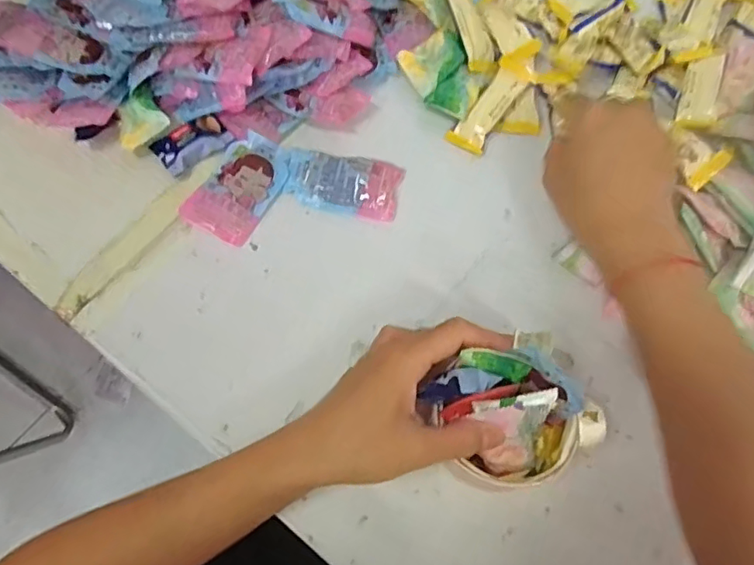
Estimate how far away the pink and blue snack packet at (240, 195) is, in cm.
43.1
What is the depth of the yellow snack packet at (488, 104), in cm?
45.4
